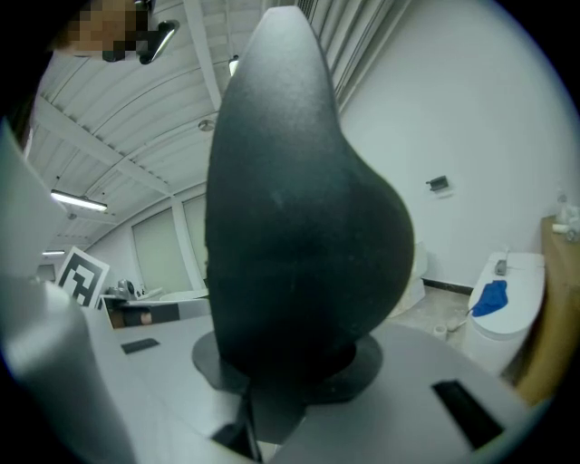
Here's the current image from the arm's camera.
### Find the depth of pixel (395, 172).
Estimated at 46.1in.

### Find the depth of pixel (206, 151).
Estimated at 75.7in.

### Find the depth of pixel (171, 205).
Estimated at 95.7in.

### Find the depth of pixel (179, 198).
Estimated at 97.7in.

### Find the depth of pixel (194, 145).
Estimated at 66.0in.

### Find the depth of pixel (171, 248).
Estimated at 94.8in.

